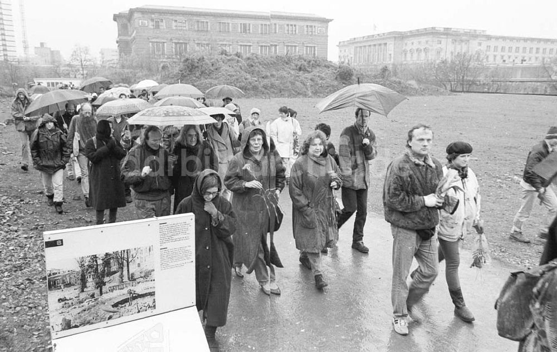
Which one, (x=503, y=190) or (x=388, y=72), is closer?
(x=503, y=190)

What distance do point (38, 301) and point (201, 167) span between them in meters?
2.45

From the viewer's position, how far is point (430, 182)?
405 cm

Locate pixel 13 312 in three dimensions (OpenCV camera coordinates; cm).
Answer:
(-269, 138, 435)

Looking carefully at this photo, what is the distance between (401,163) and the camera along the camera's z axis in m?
4.03

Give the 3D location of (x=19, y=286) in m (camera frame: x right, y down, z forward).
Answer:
(-2.93, 1.25, 4.85)

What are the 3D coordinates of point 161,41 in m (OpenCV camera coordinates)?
(-19.00, -21.91, 69.75)

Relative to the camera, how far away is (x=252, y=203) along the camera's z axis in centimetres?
488

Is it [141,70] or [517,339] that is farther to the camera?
[141,70]

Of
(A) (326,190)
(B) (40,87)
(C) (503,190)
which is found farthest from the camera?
(B) (40,87)

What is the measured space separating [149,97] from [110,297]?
44.3ft

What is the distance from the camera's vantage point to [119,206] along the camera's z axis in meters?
6.71

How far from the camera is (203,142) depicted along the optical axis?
6000 millimetres

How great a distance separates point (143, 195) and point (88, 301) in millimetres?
2624

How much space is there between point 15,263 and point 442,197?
16.7ft

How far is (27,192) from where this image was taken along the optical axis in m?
8.75

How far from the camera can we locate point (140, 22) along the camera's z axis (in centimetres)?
6919

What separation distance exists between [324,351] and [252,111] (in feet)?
21.2

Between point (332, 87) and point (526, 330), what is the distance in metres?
43.3

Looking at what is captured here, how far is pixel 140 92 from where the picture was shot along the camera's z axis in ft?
55.2

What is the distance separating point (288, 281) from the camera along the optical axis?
210 inches

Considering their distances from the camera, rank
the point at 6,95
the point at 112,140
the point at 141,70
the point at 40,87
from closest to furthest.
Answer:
the point at 112,140 → the point at 40,87 → the point at 6,95 → the point at 141,70

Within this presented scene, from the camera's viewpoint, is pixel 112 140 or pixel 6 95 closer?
pixel 112 140
